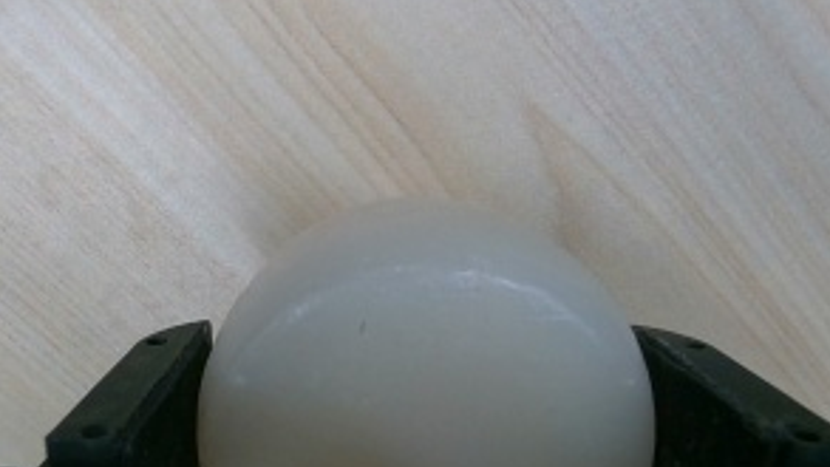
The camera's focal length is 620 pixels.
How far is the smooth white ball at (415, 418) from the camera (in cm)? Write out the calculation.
Actual span: about 5.9 cm
Edges: (199, 418), (652, 418)
Span in pixels = 652 - 199 = 453 px
Distance = focal length * actual span / span in pixels = 620 * 5.9 / 453 = 8.1 cm
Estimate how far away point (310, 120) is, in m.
0.127
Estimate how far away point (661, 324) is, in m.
0.141
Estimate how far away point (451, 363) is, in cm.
7.2
